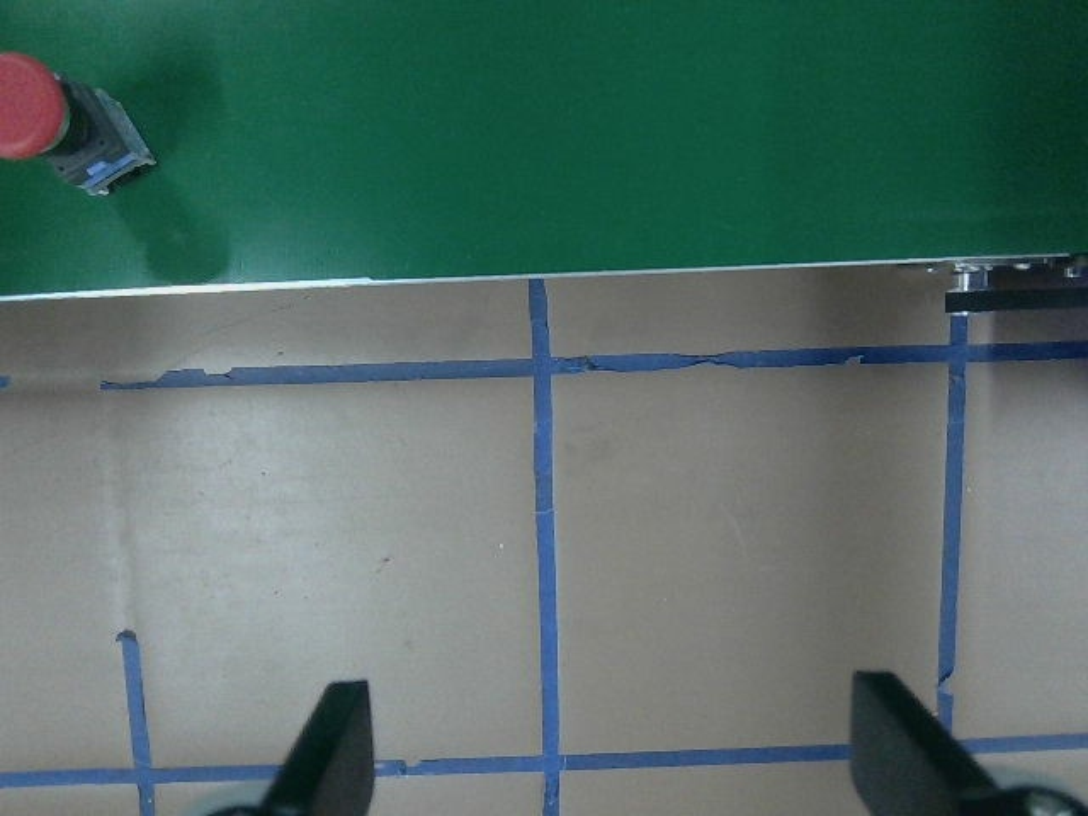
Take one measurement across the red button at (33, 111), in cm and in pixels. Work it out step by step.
Actual span ≈ 3.5 cm
Endpoints: (33, 58), (33, 155)
Span in the image = 155 − 58 = 97 px
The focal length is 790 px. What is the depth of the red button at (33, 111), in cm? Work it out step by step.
Distance from the camera = focal length × actual span / span in the image = 790 × 3.5 / 97 = 28.5 cm
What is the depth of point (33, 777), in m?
0.48
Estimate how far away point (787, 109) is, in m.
0.36
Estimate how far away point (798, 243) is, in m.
0.37
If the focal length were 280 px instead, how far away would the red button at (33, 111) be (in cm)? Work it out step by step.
Distance from the camera = focal length × actual span / span in the image = 280 × 3.5 / 97 = 10.1 cm
